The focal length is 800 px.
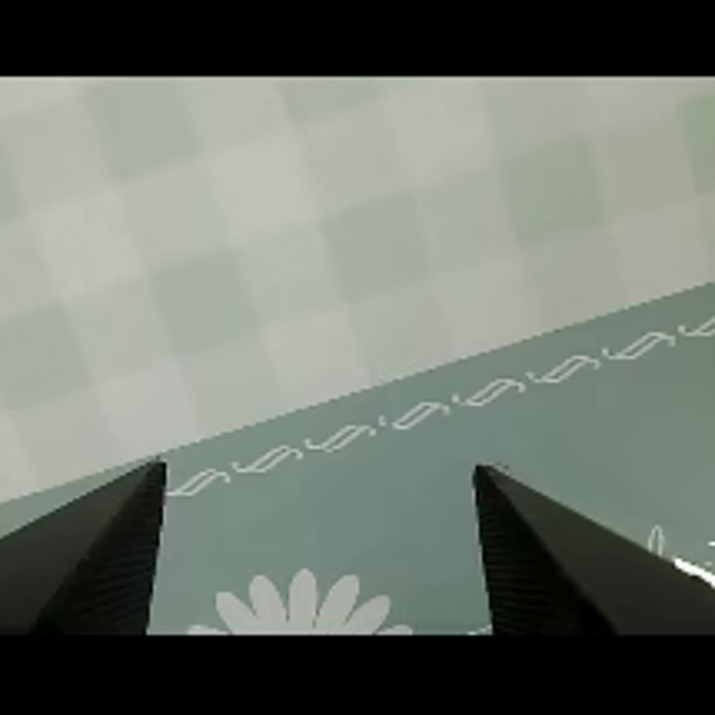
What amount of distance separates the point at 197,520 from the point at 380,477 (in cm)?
8.7

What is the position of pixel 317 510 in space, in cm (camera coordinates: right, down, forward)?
(-1.8, 7.1, 37.0)

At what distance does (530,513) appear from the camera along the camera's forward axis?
0.335 ft

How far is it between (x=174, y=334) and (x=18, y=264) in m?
0.073

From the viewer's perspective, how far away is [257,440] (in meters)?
0.361

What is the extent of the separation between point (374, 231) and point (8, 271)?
15.8 cm

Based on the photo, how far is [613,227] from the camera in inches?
13.82

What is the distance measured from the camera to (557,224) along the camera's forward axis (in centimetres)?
34.9

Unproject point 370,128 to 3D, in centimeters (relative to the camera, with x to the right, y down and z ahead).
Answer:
(0.6, -9.6, 33.6)

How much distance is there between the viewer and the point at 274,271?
0.346 meters

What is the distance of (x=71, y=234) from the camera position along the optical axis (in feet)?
1.108

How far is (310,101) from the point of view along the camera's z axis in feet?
1.090

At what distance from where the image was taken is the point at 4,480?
0.358 meters

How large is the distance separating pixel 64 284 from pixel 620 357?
0.247 meters

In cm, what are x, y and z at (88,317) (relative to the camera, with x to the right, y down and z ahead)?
(-11.8, -1.7, 34.5)

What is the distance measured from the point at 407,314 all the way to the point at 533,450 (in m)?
0.087

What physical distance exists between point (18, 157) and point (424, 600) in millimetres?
269

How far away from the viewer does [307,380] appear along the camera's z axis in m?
0.357
